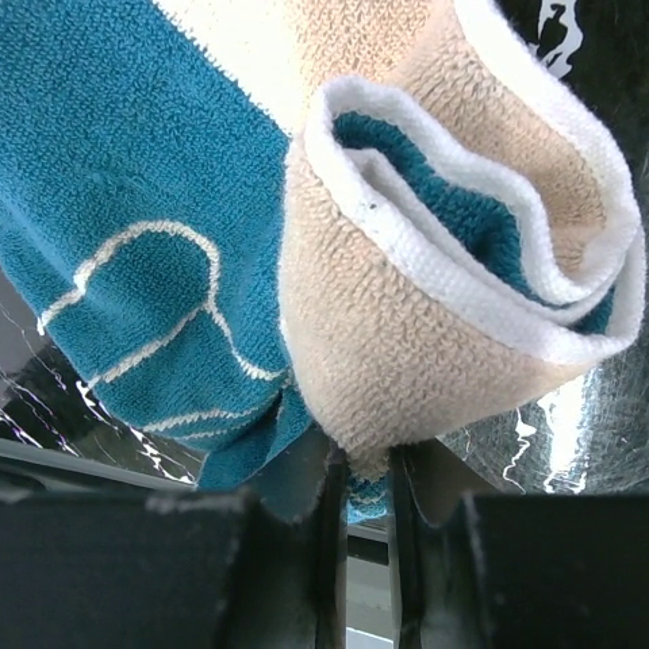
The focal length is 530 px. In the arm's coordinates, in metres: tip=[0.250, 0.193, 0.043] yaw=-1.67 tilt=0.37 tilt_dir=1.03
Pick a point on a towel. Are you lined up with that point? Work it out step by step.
Towel: at (334, 237)
Where the gripper would land: (405, 319)
Offset right in the picture ≈ 0.003 m
Offset up in the picture ≈ 0.068 m
Picture right, in the arm's axes = (cos(yaw), sin(yaw)) = (cos(-1.67), sin(-1.67)) = (-0.099, -0.995)
Picture up, in the arm's axes = (-sin(yaw), cos(yaw)) = (0.995, -0.099)
Move = offset right * picture right + offset up * picture up = 0.003 * (-0.099, -0.995) + 0.068 * (0.995, -0.099) = (0.067, -0.010) m
Goal = tip + move = (0.250, 0.193) + (0.067, -0.010) = (0.317, 0.183) m
Length of the move = sqrt(0.067^2 + (-0.010)^2) = 0.068 m
Lined up (within 0.02 m)? 0.068 >= 0.02, so no
